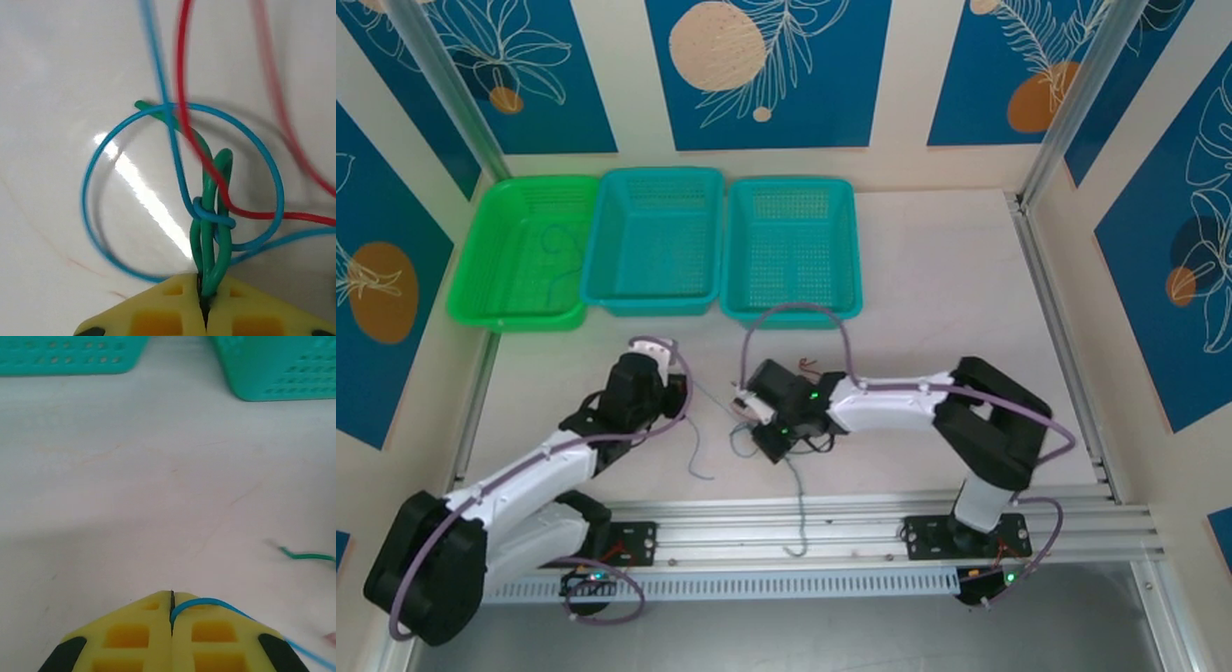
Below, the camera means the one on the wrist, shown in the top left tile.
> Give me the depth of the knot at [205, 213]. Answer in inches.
Approximately 3.2 inches
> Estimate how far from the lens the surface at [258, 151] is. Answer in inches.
Approximately 3.7 inches
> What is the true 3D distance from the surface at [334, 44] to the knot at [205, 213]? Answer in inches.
Approximately 2.3 inches
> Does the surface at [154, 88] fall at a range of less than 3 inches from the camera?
No
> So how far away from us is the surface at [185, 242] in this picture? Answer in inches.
Approximately 4.0 inches
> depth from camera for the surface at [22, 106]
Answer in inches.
Approximately 4.8 inches
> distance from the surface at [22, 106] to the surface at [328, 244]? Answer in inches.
Approximately 4.4 inches
